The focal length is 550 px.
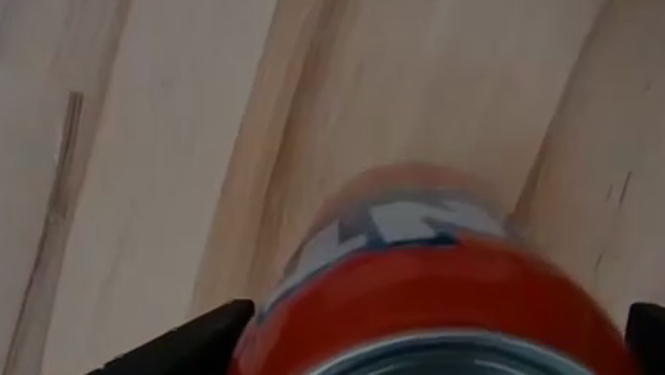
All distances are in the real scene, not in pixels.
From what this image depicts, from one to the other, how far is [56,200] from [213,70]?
6.8 cm

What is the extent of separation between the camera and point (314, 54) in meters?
0.174

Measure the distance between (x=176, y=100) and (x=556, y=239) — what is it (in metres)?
0.131

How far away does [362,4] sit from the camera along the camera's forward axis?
170 mm

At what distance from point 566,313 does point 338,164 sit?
0.392 ft

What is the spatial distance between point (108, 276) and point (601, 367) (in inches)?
6.74

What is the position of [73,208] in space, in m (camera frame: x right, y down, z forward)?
(-0.085, 0.007, 0.191)

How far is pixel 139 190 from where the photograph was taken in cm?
18.7

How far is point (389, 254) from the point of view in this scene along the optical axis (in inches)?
2.84

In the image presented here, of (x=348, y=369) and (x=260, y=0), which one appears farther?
(x=260, y=0)

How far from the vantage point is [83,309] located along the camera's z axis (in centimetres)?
19.6

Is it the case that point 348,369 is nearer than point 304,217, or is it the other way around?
point 348,369

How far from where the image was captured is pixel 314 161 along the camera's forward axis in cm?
17.9

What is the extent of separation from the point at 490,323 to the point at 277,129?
129 millimetres

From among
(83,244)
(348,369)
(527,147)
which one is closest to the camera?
(348,369)

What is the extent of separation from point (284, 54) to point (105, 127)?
62mm

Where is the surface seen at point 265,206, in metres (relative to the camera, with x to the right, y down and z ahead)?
(-0.021, 0.007, 0.184)

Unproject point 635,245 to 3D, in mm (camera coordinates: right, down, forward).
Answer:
(102, 19, 172)

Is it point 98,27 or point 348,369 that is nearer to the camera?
point 348,369

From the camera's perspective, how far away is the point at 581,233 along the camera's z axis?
0.568ft

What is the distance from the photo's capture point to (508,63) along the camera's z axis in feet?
0.550

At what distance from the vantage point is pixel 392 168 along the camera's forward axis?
0.579ft

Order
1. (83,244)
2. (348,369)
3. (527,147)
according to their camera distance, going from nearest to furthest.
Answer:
1. (348,369)
2. (527,147)
3. (83,244)
